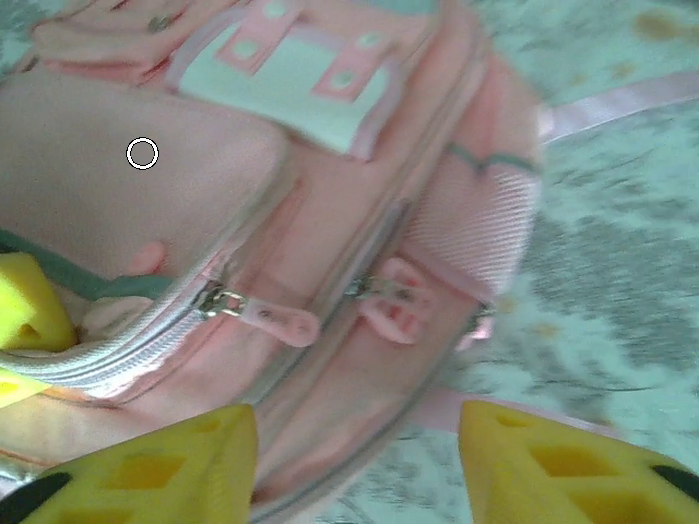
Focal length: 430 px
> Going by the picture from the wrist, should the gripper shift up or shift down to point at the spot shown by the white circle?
up
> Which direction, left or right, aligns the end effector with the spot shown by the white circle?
left
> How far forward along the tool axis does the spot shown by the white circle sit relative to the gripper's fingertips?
134 millimetres
